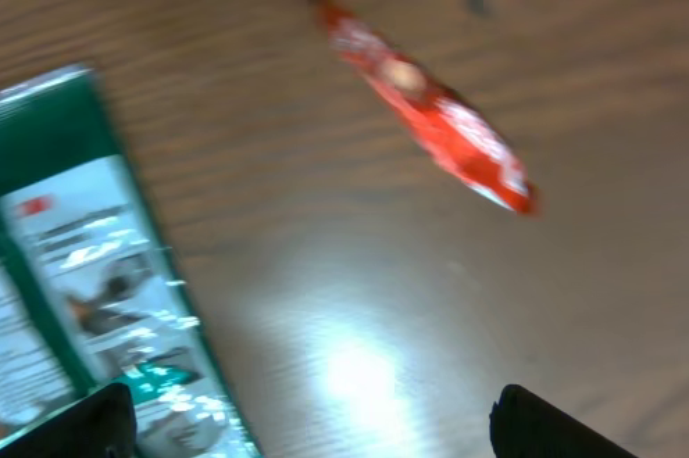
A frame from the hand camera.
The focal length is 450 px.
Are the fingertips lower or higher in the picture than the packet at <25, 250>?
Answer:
lower
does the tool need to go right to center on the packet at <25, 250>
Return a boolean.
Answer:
false
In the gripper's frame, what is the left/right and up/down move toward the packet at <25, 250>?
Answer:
148 millimetres to the left and 31 millimetres down
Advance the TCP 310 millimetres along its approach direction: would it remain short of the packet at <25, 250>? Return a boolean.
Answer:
false
